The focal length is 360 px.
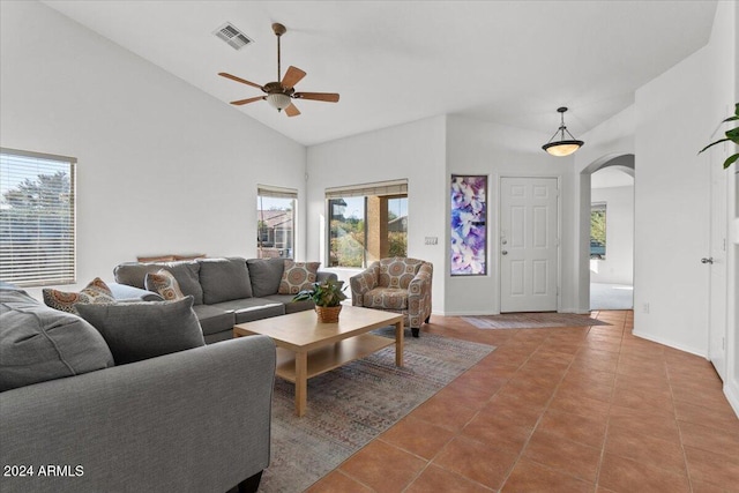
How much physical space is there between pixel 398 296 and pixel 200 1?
3.45 meters

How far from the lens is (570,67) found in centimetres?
352

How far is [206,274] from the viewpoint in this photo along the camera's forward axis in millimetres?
3785

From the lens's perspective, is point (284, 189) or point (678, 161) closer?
point (678, 161)

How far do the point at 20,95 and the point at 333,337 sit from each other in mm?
4002

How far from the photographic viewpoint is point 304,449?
1.86 m

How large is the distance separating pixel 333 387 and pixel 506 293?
3.44 metres

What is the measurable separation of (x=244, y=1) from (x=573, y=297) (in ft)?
17.7

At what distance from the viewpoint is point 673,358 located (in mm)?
3244

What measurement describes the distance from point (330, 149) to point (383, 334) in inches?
139

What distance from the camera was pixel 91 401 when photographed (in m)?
1.05

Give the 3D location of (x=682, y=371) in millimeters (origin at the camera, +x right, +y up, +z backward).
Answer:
(2588, -1029, -2941)

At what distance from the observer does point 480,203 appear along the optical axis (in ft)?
17.1

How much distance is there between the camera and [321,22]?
10.7 ft

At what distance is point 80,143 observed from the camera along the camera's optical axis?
394 cm

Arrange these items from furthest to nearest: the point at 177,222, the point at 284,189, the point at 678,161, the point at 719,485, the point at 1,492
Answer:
the point at 284,189 > the point at 177,222 > the point at 678,161 > the point at 719,485 > the point at 1,492

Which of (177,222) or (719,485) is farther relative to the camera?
(177,222)

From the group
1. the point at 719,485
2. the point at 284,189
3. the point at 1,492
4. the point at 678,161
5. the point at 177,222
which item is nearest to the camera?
the point at 1,492

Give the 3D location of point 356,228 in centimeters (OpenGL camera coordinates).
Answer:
(-22, 31, -602)

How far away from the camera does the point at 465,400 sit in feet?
7.98

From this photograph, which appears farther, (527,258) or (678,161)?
(527,258)

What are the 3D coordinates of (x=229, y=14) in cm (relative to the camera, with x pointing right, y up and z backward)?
(-134, 221, -340)

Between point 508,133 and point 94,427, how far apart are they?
5.47m
